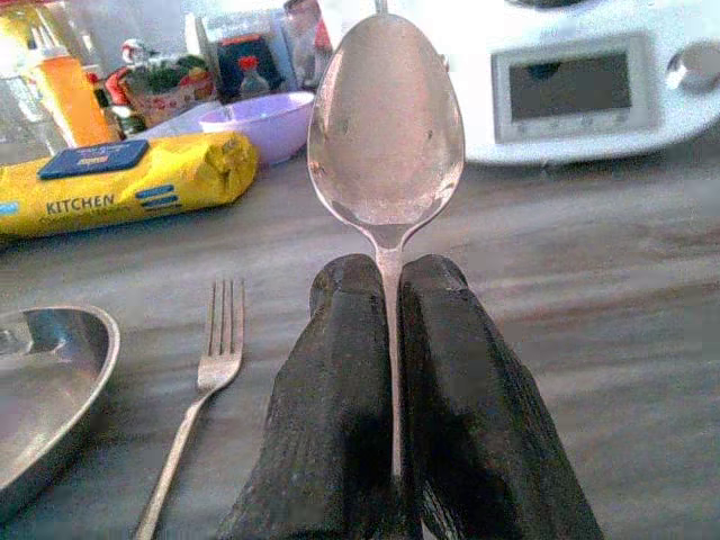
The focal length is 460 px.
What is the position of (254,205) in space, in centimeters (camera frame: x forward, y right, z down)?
(42.1, -9.6, -5.3)

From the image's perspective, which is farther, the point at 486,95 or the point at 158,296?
the point at 486,95

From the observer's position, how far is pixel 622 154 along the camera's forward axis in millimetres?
346

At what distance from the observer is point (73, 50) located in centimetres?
64.8

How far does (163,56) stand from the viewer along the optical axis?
0.56m

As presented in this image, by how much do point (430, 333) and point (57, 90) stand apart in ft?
1.95

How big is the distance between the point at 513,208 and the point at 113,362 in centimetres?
27.0

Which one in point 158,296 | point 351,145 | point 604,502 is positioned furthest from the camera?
point 158,296

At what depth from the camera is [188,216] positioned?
0.42 m

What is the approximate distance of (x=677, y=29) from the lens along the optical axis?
342 mm

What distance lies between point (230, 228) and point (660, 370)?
31.4 cm

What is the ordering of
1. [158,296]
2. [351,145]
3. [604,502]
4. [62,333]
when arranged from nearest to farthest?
[351,145]
[604,502]
[62,333]
[158,296]

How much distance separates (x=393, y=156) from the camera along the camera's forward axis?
0.12 metres

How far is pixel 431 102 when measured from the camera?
0.397 ft

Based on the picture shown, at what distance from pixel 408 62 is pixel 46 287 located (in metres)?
0.34

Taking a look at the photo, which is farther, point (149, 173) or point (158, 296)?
point (149, 173)

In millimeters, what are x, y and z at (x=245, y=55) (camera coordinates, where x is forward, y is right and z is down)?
(597, -148, -271)

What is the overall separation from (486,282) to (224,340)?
0.15 meters

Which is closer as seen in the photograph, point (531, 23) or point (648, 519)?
point (648, 519)

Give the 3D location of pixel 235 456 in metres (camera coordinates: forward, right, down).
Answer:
(0.183, -0.049, 0.078)

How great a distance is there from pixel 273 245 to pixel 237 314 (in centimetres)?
8.6

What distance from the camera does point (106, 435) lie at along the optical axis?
0.20 meters

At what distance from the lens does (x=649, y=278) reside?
0.24 m
